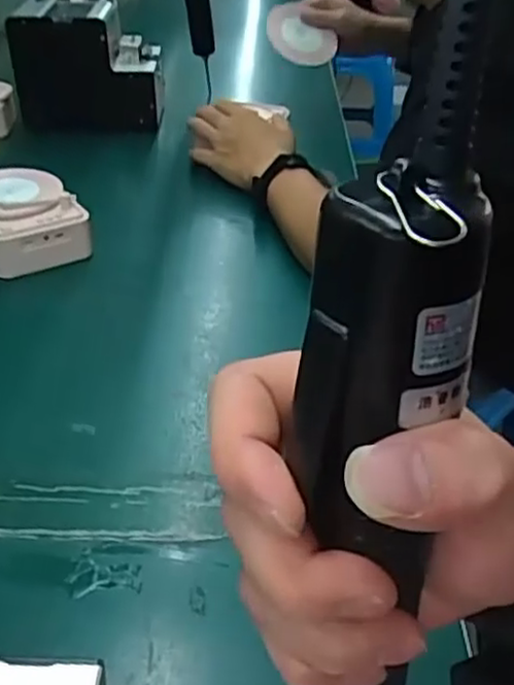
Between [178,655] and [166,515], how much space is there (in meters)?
0.094

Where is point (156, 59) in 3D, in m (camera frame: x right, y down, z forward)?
(-0.135, -0.379, 0.979)

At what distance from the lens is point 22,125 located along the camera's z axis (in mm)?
993

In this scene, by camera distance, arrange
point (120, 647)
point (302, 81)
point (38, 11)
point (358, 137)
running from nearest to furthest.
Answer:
point (120, 647) < point (38, 11) < point (302, 81) < point (358, 137)

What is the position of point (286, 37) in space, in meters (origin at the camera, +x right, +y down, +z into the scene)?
(0.041, -0.417, 0.995)

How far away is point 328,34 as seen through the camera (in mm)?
1000

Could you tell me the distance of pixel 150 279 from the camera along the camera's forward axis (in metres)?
0.703

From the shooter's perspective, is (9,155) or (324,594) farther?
(9,155)

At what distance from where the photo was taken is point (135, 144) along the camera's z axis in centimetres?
100.9

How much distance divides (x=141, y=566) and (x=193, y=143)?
1.866 ft

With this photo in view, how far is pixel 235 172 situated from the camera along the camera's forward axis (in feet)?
2.755

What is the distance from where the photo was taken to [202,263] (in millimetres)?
711

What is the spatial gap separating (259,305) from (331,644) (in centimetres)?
47.9

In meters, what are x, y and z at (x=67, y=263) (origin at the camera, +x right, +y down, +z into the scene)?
(-0.180, -0.076, 0.702)

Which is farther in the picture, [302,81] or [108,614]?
[302,81]

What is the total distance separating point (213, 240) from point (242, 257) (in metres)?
0.049

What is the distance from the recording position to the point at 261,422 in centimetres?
18.6

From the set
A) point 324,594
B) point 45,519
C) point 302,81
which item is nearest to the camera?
point 324,594

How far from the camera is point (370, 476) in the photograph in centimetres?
15.6

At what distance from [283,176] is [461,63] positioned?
629mm

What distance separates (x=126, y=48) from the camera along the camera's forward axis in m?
0.970

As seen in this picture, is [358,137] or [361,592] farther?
[358,137]

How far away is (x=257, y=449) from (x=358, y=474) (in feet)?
0.109
